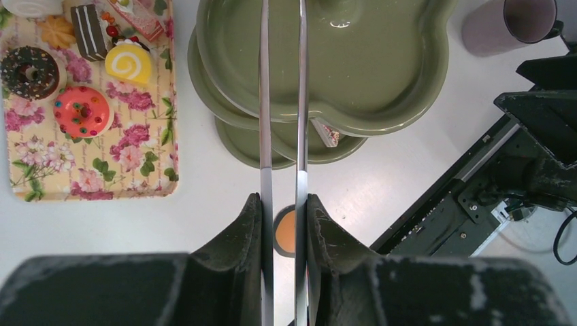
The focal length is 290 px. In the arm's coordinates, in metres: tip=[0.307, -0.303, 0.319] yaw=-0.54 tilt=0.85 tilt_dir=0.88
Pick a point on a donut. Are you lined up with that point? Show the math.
Donut: pixel (83, 111)
Where the gripper would land, going straight down: (255, 167)
Gap right in the picture: about -0.223 m
Gap up in the picture: about 0.077 m
Picture right, in the arm's axes = (cos(yaw), sin(yaw)) = (cos(-0.54), sin(-0.54)) = (0.858, -0.514)
Picture up, in the arm's axes = (-sin(yaw), cos(yaw)) = (0.514, 0.858)
Move = gap right * picture right + gap up * picture up = -0.223 * (0.858, -0.514) + 0.077 * (0.514, 0.858) = (-0.152, 0.181) m
Target = tip + move = (0.307, -0.303) + (-0.152, 0.181) = (0.155, -0.122) m
Length of the move = sqrt((-0.152)^2 + 0.181^2) = 0.236 m
Lined up (within 0.02 m)? 0.236 >= 0.02, so no
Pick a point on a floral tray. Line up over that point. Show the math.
Floral tray: pixel (117, 166)
Where the gripper would land, going straight down: (255, 167)
Gap right in the picture: about -0.196 m
Gap up in the picture: about 0.005 m
Picture right, in the arm's axes = (cos(yaw), sin(yaw)) = (cos(-0.54), sin(-0.54)) = (0.858, -0.514)
Picture up, in the arm's axes = (-sin(yaw), cos(yaw)) = (0.514, 0.858)
Move = gap right * picture right + gap up * picture up = -0.196 * (0.858, -0.514) + 0.005 * (0.514, 0.858) = (-0.166, 0.105) m
Target = tip + move = (0.307, -0.303) + (-0.166, 0.105) = (0.141, -0.198) m
Length of the move = sqrt((-0.166)^2 + 0.105^2) = 0.196 m
Lined up already (within 0.02 m)? 0.196 >= 0.02, so no
